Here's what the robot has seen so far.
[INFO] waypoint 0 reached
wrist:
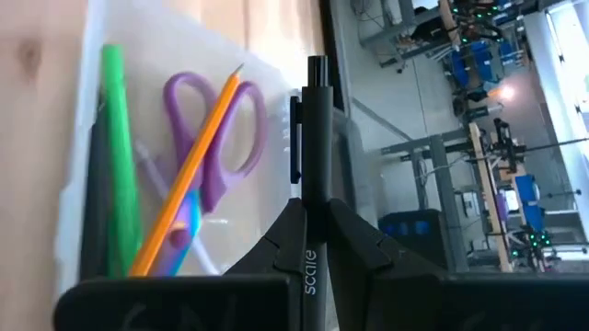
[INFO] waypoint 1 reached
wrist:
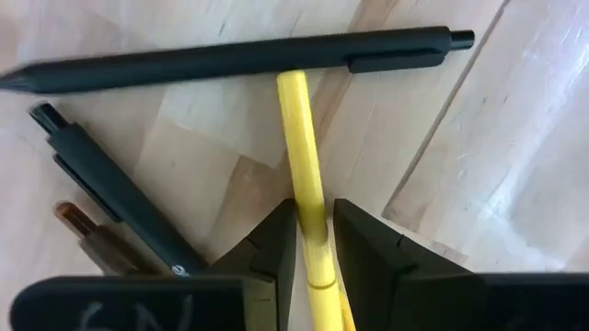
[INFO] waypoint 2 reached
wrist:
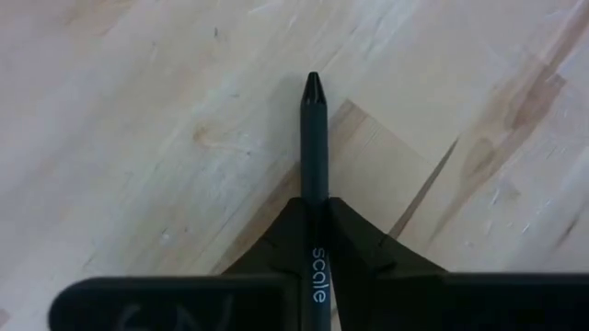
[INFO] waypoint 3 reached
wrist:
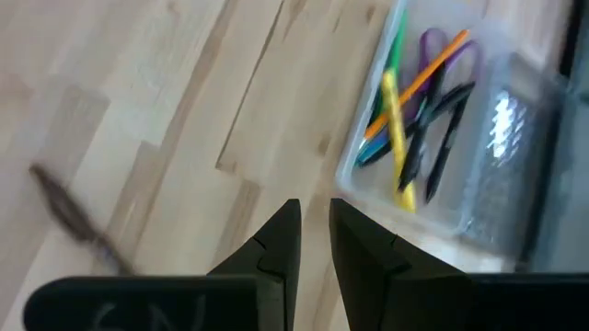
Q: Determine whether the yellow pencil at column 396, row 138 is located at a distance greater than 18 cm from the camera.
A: Yes
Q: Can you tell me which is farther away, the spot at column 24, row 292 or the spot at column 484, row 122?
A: My answer is the spot at column 484, row 122.
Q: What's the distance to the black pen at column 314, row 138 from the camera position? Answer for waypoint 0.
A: It's roughly 9.5 cm from the lens.
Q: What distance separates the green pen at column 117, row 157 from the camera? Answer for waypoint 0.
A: Depth: 13.9 cm.
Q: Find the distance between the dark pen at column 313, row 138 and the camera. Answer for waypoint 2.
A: Looks like 8.8 cm.
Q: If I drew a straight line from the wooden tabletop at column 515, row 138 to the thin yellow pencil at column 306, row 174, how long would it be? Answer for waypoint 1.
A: Just about 8.0 cm.
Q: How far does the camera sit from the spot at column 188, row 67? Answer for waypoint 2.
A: It's roughly 9.3 cm from the lens.
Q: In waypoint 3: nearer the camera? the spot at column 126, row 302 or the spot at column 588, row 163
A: The spot at column 126, row 302 is nearer the lens.
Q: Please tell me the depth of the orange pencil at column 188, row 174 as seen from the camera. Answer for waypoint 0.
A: 15.3 cm, roughly.
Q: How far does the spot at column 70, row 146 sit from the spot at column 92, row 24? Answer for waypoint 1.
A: Straight line: 3.6 cm.
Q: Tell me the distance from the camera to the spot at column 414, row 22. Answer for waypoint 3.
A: The depth is 30.4 cm.
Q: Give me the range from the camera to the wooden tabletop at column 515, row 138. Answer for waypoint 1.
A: Somewhere near 10.9 cm.
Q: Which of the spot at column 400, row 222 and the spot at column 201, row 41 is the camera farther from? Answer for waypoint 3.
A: The spot at column 400, row 222 is further.
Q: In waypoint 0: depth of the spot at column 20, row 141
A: The camera is 12.4 cm from the spot at column 20, row 141.
